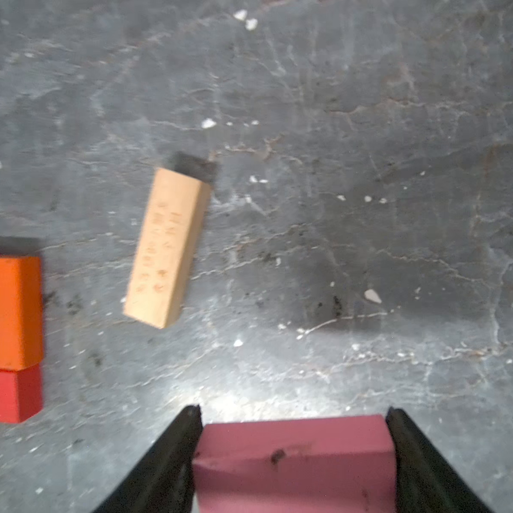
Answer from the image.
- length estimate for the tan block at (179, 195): 7.3 centimeters
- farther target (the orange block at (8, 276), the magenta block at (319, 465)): the orange block
